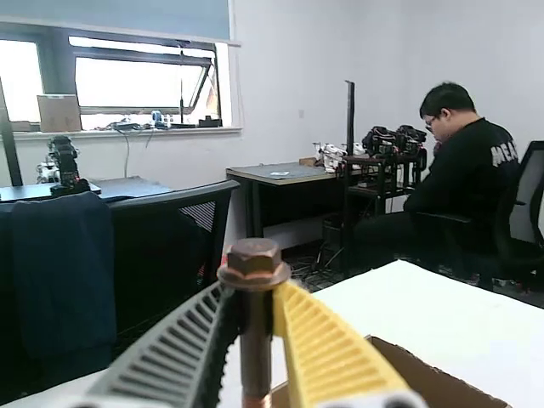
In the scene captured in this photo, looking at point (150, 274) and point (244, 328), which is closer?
point (244, 328)

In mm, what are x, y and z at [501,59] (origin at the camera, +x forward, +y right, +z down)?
(2545, 1510, -965)

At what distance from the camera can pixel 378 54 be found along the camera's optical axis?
3182 mm

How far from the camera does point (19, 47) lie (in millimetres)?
2011

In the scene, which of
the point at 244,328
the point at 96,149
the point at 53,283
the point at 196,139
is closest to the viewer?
the point at 244,328

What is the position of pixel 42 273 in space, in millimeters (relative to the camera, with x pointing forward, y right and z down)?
(474, -284, 85)

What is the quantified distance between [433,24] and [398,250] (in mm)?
1893

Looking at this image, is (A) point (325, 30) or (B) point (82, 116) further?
(A) point (325, 30)

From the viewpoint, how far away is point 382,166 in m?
2.381

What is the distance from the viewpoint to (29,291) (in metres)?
0.469

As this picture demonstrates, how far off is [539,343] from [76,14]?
7.989 ft

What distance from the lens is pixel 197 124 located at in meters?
2.594

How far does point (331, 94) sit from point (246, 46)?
86.8 centimetres

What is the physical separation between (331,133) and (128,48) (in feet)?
5.499

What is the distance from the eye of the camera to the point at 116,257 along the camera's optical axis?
585 millimetres

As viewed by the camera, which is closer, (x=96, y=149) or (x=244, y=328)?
(x=244, y=328)

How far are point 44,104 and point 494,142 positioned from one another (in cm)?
223.6

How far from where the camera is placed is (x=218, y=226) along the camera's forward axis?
75.7cm

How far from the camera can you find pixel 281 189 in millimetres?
2894

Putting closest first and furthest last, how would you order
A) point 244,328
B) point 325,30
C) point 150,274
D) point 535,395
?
point 244,328 < point 535,395 < point 150,274 < point 325,30

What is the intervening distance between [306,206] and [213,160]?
34.12 inches

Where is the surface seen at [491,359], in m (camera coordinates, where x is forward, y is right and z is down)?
(0.472, 0.268, 0.191)

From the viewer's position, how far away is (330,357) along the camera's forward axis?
0.087 meters
